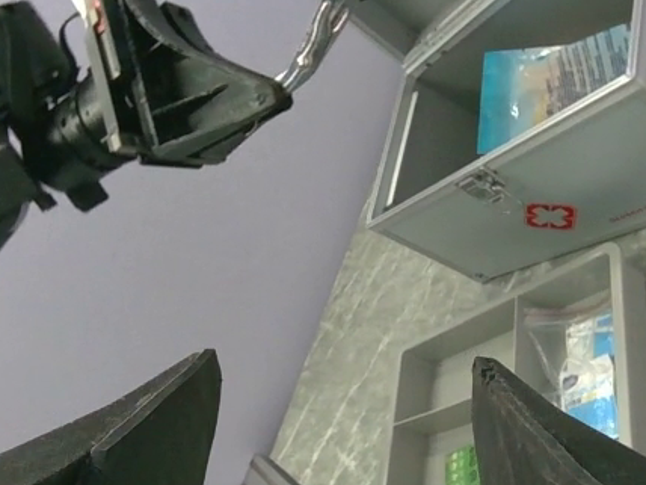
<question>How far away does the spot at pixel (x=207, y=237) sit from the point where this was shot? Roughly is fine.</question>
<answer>The spot at pixel (x=207, y=237) sits about 83 cm away.</answer>
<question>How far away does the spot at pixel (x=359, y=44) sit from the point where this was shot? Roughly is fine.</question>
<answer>The spot at pixel (x=359, y=44) sits about 92 cm away.</answer>
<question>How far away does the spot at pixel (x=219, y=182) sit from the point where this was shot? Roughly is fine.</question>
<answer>The spot at pixel (x=219, y=182) sits about 84 cm away.</answer>
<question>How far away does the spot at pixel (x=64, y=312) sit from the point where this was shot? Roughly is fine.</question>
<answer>The spot at pixel (x=64, y=312) sits about 77 cm away.</answer>
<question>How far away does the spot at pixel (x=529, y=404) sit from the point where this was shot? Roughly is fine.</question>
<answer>The spot at pixel (x=529, y=404) sits about 11 cm away.</answer>
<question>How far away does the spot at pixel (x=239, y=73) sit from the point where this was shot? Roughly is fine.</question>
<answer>The spot at pixel (x=239, y=73) sits about 38 cm away.</answer>
